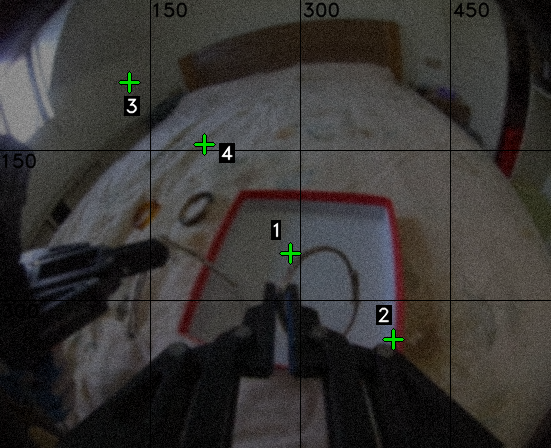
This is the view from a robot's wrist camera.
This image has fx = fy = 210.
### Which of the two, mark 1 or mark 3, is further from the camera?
mark 3

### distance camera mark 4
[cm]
approximately 56.8 cm

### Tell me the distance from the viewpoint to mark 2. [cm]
approximately 15.6 cm

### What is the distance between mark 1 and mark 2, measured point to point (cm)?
approximately 15.9 cm

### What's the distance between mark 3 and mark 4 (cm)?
approximately 177.5 cm

